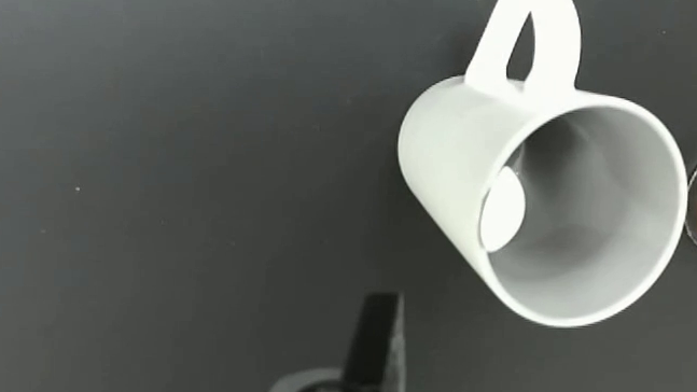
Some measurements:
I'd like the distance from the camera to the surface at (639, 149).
About 29.3 cm.
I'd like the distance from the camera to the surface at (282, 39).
About 36.1 cm.
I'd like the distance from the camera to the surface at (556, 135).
About 35.9 cm.
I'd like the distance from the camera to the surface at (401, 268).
About 40.4 cm.
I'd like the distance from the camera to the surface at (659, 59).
About 40.2 cm.
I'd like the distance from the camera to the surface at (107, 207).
About 36.6 cm.
